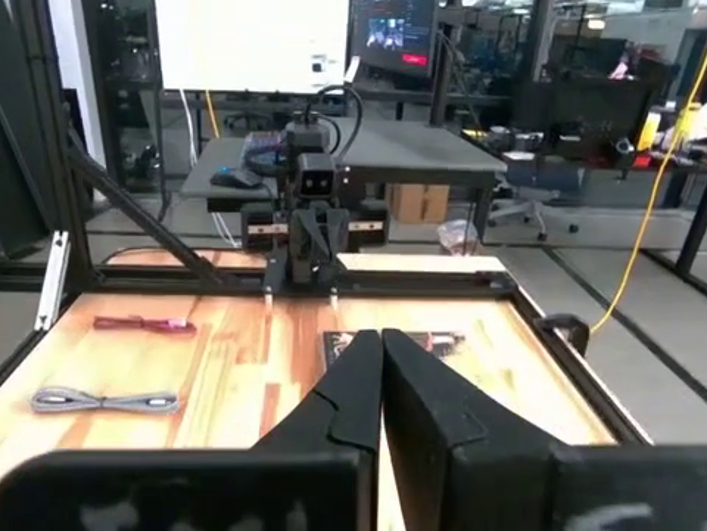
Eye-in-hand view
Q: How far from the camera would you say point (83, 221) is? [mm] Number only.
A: 717
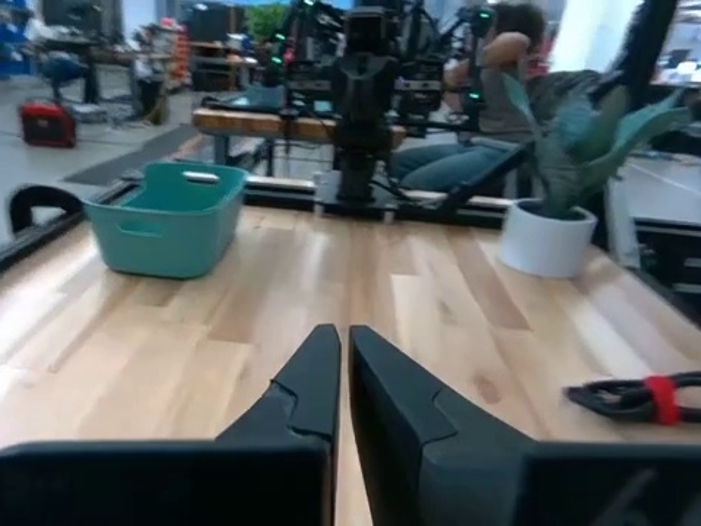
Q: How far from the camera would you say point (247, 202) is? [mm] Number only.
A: 739
